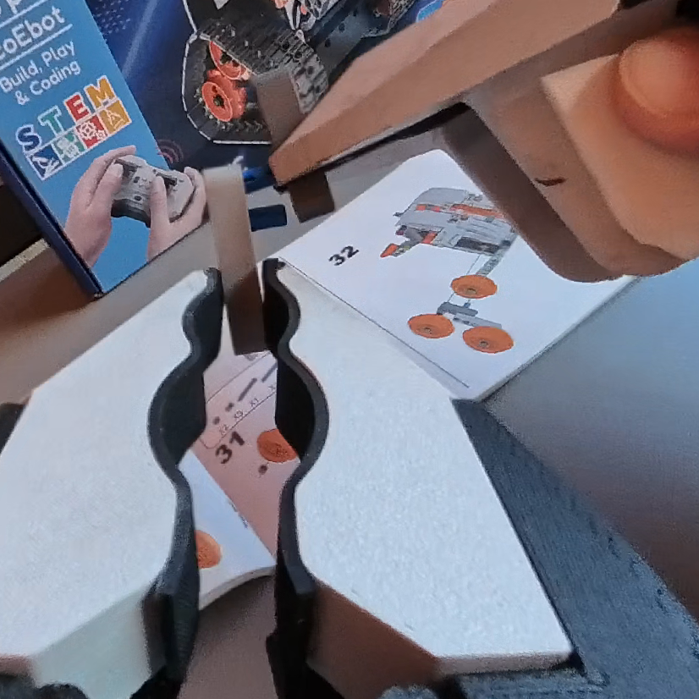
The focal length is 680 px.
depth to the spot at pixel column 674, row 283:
245 millimeters
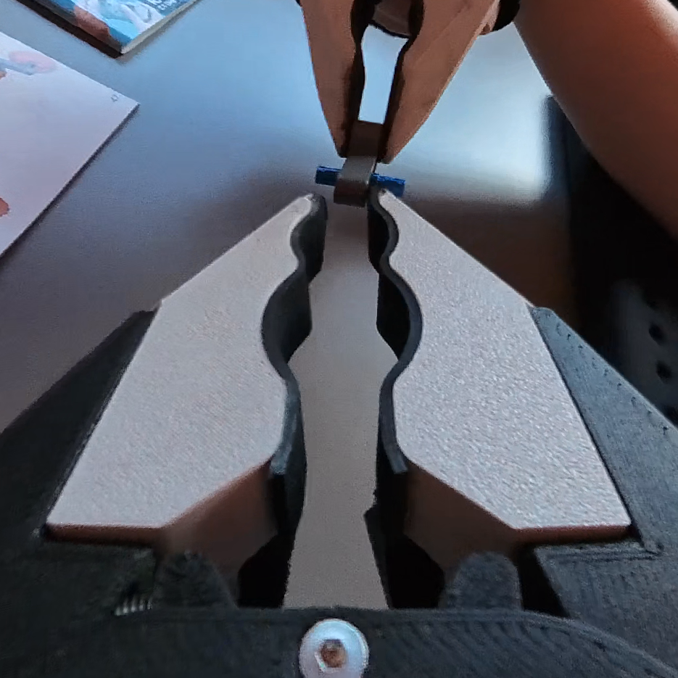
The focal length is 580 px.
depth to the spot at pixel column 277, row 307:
98 millimeters
